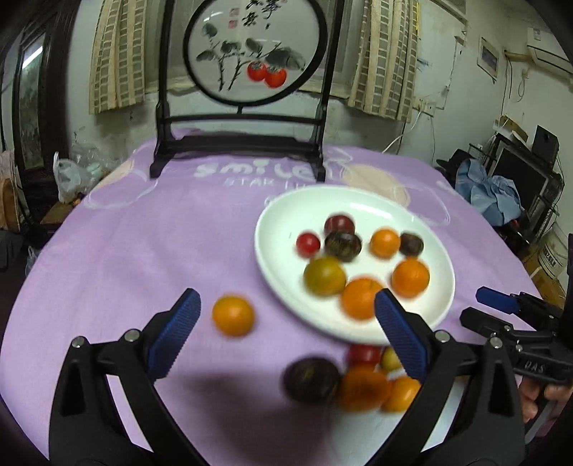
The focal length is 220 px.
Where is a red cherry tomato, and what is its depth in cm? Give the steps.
Position in the image: (307, 243)
Edge pixels: (298, 253), (316, 235)
Apparent size = √((316 - 298)² + (253 - 235)²) = 25 px
Actual size ≈ 2.8 cm
Distance = focal length · actual size / apparent size = 220 · 2.8 / 25 = 24.6 cm
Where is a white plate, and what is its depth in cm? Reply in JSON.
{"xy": [299, 211], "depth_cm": 30.8}
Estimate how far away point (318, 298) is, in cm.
20.8
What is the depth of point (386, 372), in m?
0.15
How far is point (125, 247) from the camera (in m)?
0.22
